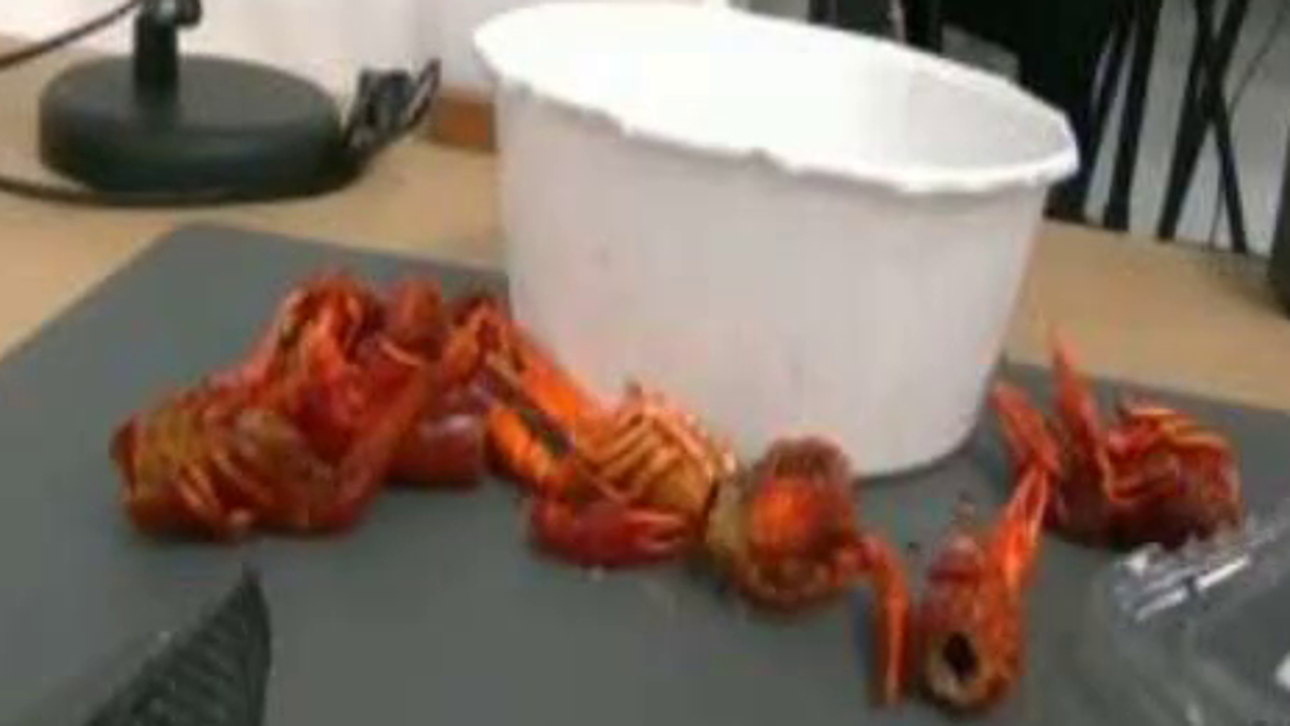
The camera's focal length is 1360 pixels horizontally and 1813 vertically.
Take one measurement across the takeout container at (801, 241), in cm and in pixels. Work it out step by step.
Actual span ≈ 18.2 cm
Edge pixels: (501, 184), (1018, 283)
Span in the image = sqrt((1018 - 501)^2 + (283 - 184)^2) = 526 px
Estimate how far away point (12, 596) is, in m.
0.355
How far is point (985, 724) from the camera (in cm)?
36.6
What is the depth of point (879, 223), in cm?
42.9
